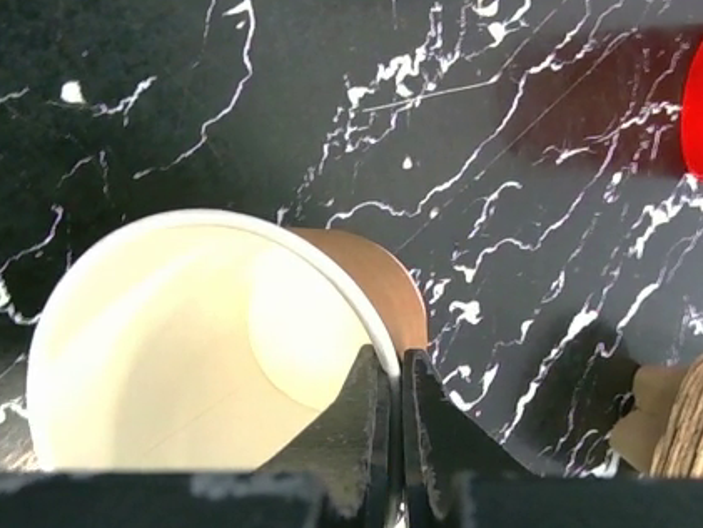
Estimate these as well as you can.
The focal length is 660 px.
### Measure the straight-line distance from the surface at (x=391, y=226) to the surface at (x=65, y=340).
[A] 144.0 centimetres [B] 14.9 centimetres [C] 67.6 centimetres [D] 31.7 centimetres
[B] 14.9 centimetres

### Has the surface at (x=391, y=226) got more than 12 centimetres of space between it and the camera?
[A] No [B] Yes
[B] Yes

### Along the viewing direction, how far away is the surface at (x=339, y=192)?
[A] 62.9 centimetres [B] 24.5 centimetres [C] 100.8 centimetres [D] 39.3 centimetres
[B] 24.5 centimetres

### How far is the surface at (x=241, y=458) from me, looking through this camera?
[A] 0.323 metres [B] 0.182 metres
[B] 0.182 metres

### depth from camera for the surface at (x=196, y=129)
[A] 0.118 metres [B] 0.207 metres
[B] 0.207 metres

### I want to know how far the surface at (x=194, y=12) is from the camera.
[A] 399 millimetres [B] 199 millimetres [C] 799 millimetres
[B] 199 millimetres

